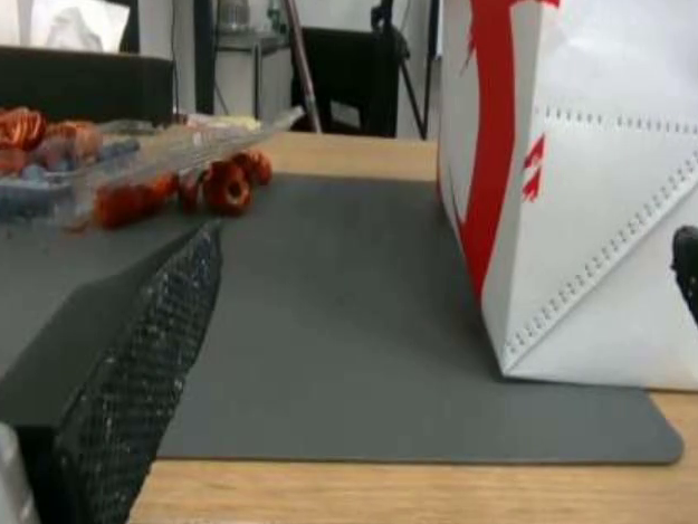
Between the spot at pixel (418,30) and the spot at pixel (5,67), the more distant from the lens is the spot at pixel (418,30).
The estimated depth of the spot at pixel (275,201) from the camera is 51.3 cm.
Looking at the spot at pixel (44,30) and the spot at pixel (494,283), what sits nearer the lens is the spot at pixel (494,283).
The camera is separated from the spot at pixel (292,480) by 21.9 cm.
In the real scene, the spot at pixel (349,381) and the spot at pixel (275,201) are separated by 26.4 cm, point to point.
Along the camera's viewing axis, the spot at pixel (349,381) is 27.2 cm out.
